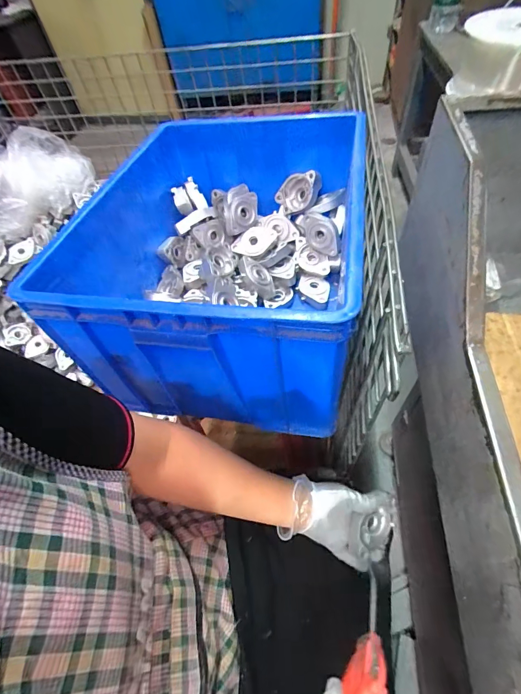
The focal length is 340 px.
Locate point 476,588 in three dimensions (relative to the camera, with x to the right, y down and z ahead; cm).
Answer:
(19.0, 21.2, 30.6)

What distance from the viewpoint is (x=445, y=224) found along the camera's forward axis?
0.40m

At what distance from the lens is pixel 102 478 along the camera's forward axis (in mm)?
282

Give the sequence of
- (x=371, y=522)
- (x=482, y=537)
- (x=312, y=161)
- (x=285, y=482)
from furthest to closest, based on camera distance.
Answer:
(x=312, y=161) → (x=371, y=522) → (x=285, y=482) → (x=482, y=537)

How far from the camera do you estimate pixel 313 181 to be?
670mm

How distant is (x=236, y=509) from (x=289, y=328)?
0.24 meters

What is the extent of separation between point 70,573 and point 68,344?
0.34 m

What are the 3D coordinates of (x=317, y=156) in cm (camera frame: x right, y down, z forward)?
(12.6, -42.3, 74.8)

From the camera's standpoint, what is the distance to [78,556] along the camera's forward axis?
0.22 metres

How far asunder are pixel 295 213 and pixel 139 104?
28.74 inches

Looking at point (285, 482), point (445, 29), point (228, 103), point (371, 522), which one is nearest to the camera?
point (285, 482)

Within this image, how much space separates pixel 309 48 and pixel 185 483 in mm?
1110

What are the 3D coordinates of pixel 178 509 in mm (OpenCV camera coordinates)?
(-112, 223, 479)

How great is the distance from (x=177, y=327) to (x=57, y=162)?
1110 millimetres

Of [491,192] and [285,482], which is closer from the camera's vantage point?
[285,482]

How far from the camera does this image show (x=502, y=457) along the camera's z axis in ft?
0.90

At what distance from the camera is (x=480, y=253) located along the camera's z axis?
338 millimetres

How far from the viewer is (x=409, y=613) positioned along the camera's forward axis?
0.85 m

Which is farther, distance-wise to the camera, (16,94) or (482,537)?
(16,94)

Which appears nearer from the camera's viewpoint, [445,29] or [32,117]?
[32,117]

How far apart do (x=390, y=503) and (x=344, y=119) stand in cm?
68.2

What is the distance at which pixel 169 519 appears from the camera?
469 millimetres

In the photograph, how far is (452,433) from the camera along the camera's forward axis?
13.93 inches
